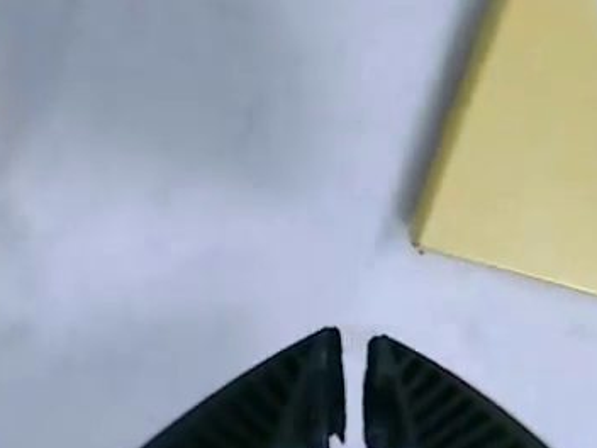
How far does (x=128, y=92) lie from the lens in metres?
0.155

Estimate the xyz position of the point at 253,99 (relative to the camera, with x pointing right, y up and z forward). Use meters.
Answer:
(-0.009, 0.024, 0.152)

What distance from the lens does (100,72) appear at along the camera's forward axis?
6.05 inches

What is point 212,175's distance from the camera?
15.8 centimetres

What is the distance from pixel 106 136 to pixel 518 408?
0.356ft

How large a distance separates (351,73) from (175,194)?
1.73 inches

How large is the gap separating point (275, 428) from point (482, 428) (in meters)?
0.028

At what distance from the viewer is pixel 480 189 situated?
154mm

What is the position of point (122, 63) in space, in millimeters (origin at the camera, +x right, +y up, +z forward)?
(-34, 31, 153)

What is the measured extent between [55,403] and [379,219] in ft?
0.280

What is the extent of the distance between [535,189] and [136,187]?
82 millimetres

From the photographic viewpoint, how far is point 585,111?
0.149m

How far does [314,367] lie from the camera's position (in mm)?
119

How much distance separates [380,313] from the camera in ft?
0.541

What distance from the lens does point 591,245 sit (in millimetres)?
158

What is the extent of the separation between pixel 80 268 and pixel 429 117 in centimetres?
8.0

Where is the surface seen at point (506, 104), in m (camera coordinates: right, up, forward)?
(0.041, 0.024, 0.149)

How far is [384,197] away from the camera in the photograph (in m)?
0.155
